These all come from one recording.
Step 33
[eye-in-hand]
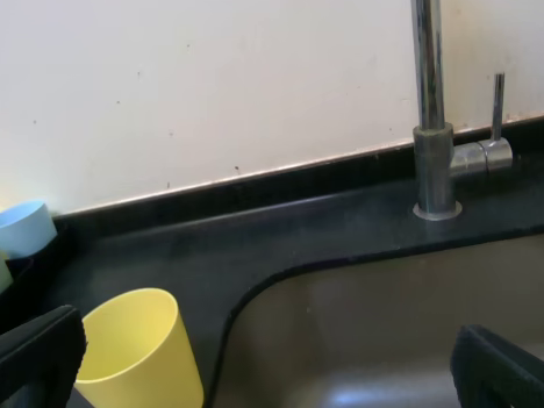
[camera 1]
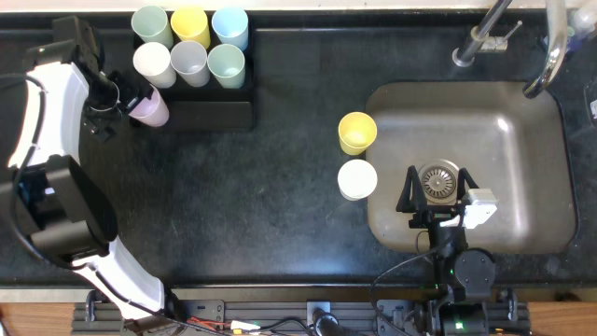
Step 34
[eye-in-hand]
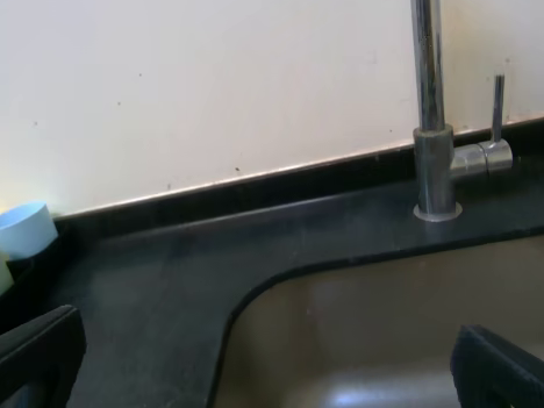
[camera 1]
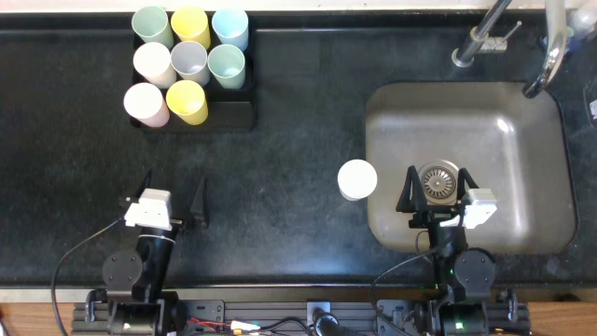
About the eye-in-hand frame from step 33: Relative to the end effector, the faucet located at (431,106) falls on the right.
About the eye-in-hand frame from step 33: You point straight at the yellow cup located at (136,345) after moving 9.6cm left and 14.0cm down.
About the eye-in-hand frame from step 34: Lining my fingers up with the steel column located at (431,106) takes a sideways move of 14.6cm right.
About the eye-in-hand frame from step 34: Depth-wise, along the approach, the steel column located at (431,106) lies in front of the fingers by 28.5cm.
